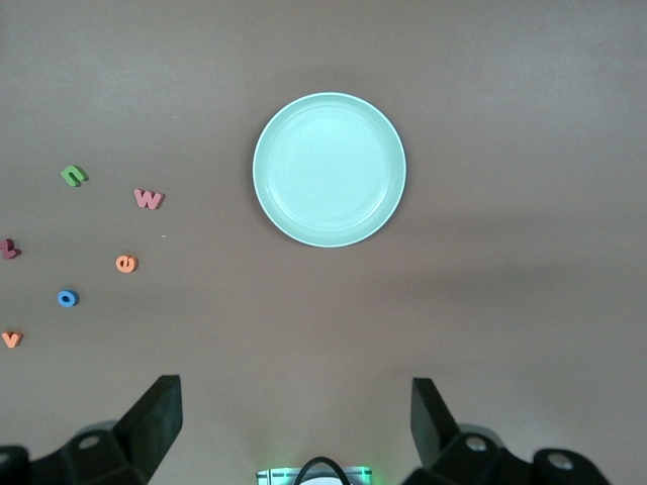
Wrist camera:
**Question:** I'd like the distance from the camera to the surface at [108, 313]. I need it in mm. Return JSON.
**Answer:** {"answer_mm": 582}

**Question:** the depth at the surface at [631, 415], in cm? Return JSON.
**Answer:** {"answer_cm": 64.7}

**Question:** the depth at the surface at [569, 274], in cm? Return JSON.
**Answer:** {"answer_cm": 57.7}

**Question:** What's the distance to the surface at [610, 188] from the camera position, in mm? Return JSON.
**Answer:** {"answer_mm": 543}

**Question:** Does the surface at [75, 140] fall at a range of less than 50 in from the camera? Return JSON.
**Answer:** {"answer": true}

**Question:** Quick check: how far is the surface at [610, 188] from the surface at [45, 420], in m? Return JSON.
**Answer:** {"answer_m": 0.935}

